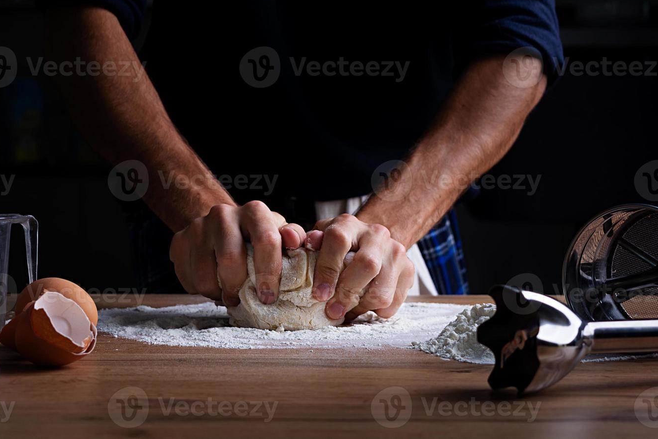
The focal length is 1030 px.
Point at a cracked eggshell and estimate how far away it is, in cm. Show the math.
Position in the image: (55, 331)
Opposite edges: (16, 327), (96, 335)
Span in pixels = √((96 − 16)² + (335 − 327)²) = 80 px
True span ≈ 5.3 cm
Distance = focal length × true span / span in pixels = 1030 × 5.3 / 80 = 68.2 cm
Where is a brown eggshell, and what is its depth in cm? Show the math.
Position in the image: (60, 289)
Opposite edges: (22, 291), (94, 301)
Span in pixels = √((94 − 22)² + (301 − 291)²) = 73 px
True span ≈ 5.3 cm
Distance = focal length × true span / span in pixels = 1030 × 5.3 / 73 = 74.8 cm
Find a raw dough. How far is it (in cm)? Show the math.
Position in the image: (289, 297)
Opposite edges: (229, 320), (350, 259)
Span in pixels = √((350 − 229)² + (320 − 259)²) = 136 px
True span ≈ 11.1 cm
Distance = focal length × true span / span in pixels = 1030 × 11.1 / 136 = 84.1 cm
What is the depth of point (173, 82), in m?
1.18
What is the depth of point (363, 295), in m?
0.85
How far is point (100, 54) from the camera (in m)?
1.05
